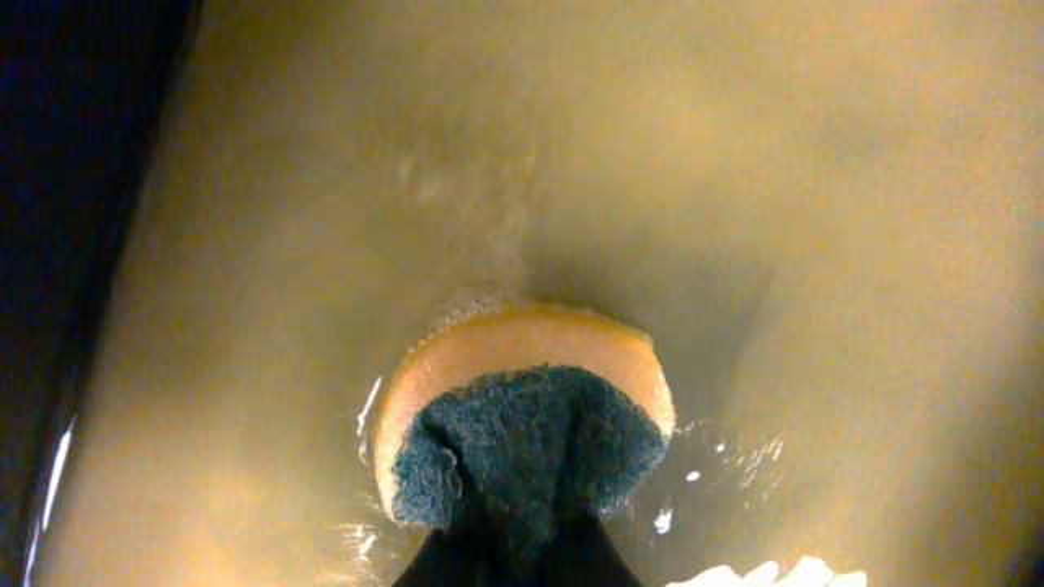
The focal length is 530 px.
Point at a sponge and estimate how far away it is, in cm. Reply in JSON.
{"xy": [527, 416], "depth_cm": 7.8}
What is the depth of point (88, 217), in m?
0.08
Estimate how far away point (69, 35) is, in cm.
7.5
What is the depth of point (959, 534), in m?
0.10
